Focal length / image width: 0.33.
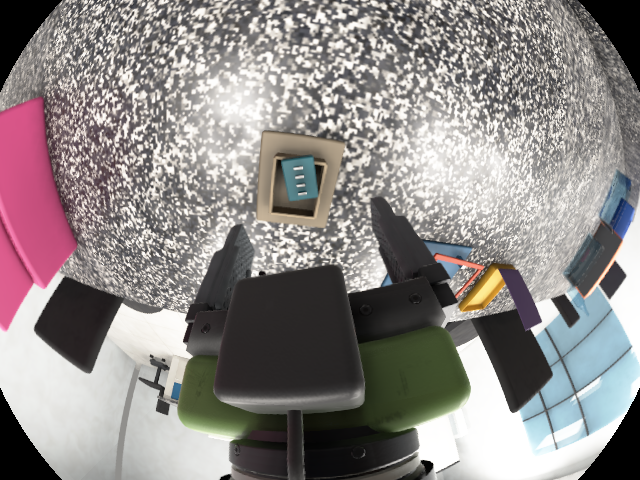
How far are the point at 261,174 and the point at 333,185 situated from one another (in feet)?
0.24

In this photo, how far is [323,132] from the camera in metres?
0.18

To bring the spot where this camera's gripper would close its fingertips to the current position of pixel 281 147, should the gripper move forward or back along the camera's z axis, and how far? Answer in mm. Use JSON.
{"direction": "forward", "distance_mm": 25}

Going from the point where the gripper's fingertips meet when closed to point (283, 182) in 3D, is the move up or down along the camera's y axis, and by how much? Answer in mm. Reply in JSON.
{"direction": "up", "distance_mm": 47}

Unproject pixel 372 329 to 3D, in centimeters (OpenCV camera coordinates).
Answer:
(1.6, 2.8, 6.1)

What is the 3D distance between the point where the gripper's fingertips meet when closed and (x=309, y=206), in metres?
0.07

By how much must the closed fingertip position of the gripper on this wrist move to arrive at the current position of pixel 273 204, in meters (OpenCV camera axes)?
(-0.041, -0.027, 0.061)

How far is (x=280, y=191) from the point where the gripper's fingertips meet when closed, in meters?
0.07

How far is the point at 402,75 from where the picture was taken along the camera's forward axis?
0.491 feet

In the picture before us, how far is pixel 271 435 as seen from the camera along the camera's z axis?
0.04 meters

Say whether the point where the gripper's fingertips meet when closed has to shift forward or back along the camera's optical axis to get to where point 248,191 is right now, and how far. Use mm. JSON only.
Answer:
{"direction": "forward", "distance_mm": 58}

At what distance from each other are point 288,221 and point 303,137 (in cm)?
9.3

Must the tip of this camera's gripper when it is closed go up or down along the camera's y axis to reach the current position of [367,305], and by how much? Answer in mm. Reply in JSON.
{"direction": "down", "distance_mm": 33}

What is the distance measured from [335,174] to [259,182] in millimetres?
77

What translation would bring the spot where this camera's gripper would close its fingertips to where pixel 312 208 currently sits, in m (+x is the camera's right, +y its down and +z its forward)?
(0.001, -0.023, 0.068)

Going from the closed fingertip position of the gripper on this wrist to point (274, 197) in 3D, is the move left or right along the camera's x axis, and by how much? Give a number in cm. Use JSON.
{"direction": "left", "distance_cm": 3.9}

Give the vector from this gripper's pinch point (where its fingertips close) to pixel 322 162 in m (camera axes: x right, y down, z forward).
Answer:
(0.011, -0.059, 0.024)

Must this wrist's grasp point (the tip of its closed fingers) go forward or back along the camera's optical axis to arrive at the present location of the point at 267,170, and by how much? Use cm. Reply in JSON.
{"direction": "forward", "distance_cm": 3.8}

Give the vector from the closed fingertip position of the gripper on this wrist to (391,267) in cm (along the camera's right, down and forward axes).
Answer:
(5.1, 2.7, -3.6)

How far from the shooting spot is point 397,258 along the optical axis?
0.10m
